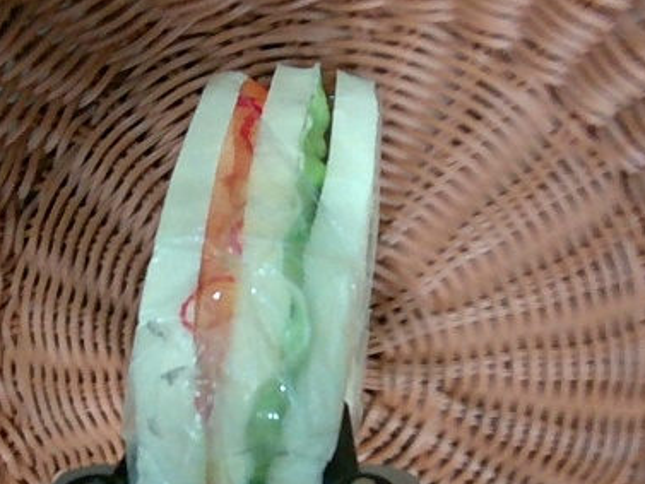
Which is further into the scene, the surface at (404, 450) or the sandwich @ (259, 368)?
surface at (404, 450)
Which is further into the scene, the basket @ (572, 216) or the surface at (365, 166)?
basket @ (572, 216)
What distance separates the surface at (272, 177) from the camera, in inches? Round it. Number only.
6
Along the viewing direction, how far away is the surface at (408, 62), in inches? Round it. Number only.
8
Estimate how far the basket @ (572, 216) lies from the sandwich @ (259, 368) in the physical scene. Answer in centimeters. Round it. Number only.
12
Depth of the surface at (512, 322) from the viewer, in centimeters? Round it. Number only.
21
